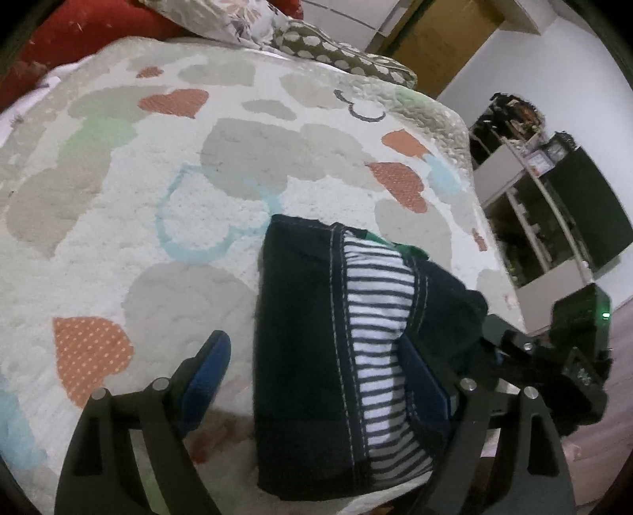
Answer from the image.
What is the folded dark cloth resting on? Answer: The folded dark cloth is resting on a bed.
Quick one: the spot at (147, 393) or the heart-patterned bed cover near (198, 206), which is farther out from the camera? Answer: The heart-patterned bed cover near (198, 206), it's more distant.
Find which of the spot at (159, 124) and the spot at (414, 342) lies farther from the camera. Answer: The spot at (159, 124) is more distant.
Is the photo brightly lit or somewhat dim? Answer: Somewhat dim
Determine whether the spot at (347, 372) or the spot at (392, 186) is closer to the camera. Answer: The spot at (347, 372) is nearer the lens.
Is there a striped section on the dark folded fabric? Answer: Yes, the dark folded fabric has a striped section.
